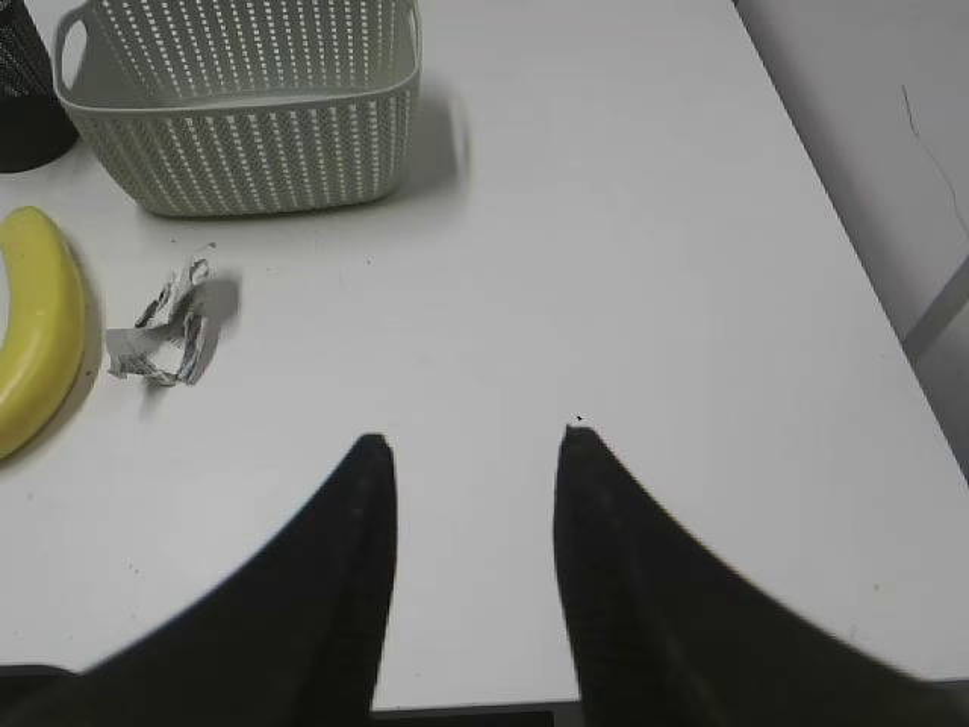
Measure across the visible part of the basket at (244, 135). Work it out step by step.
Actual size ≈ 18.6 cm
Edge pixels: (65, 108), (414, 108)
Size in the image = 414 − 65 = 349 px
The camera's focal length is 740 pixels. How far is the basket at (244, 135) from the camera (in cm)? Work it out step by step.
Depth = focal length × actual size ÷ size in the image = 740 × 18.6 ÷ 349 = 39.4 cm
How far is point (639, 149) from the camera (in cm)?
52.1
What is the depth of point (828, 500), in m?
0.364
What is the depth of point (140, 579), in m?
0.335
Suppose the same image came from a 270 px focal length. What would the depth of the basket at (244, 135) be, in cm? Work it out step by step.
Depth = focal length × actual size ÷ size in the image = 270 × 18.6 ÷ 349 = 14.4 cm
